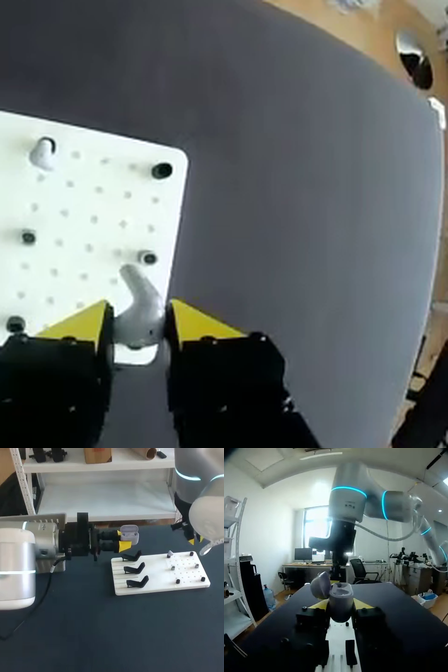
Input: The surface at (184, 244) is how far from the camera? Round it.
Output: roughly 10 in
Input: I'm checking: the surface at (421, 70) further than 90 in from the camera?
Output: no
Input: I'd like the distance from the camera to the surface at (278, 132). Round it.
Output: roughly 12 in
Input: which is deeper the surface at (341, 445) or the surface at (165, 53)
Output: the surface at (341, 445)
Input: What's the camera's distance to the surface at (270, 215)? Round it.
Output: roughly 12 in
